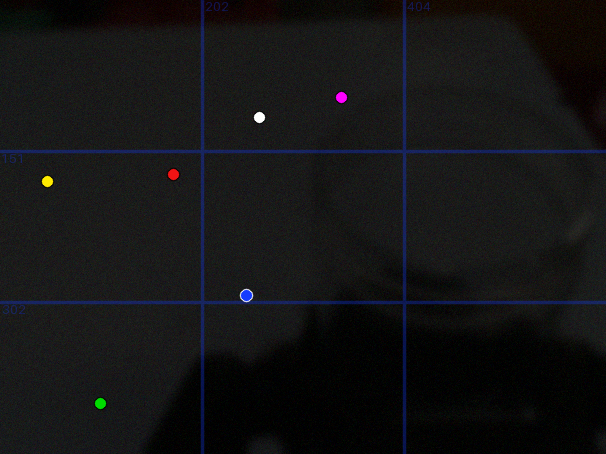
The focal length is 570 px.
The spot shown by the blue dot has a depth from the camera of 0.360 meters.
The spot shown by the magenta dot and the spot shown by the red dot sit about 0.178 meters from each other.
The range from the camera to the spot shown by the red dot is 0.456 meters.
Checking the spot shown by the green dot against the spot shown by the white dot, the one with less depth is the spot shown by the green dot.
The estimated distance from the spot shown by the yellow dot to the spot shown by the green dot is 0.218 meters.
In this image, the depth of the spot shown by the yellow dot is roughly 0.455 meters.
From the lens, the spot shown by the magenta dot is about 0.535 meters away.
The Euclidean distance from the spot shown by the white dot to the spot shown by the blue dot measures 0.211 meters.
